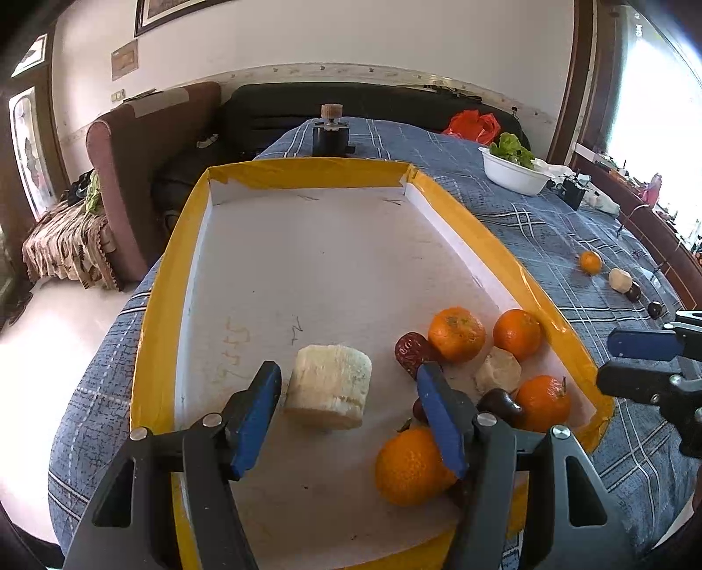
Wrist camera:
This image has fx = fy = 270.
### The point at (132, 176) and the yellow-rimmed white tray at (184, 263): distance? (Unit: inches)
45.6

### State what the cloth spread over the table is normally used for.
It is normally used to cover and protect a table.

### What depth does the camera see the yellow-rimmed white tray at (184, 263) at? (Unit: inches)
6.4

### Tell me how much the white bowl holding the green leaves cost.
The photo doesn't show a price, so I can't tell what the bowl cost.

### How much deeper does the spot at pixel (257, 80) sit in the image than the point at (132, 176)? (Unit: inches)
17.6

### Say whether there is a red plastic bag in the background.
Yes, there is.

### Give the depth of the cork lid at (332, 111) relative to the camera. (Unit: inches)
14.1

